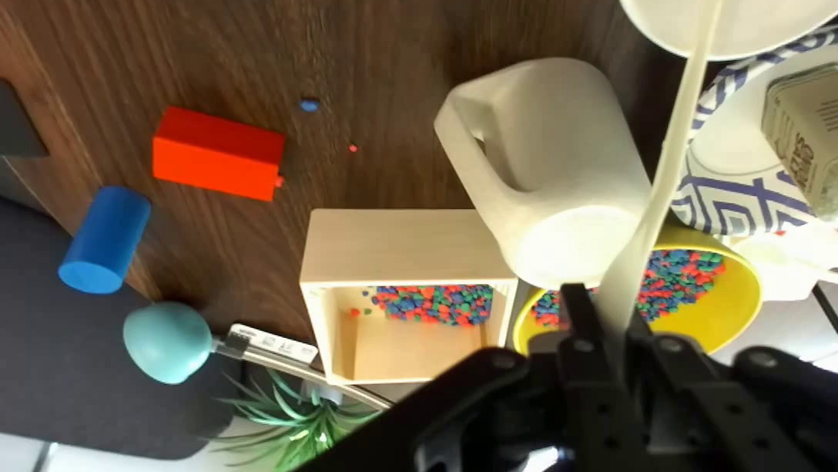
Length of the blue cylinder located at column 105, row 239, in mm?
68 mm
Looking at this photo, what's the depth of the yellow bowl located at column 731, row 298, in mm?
444 mm
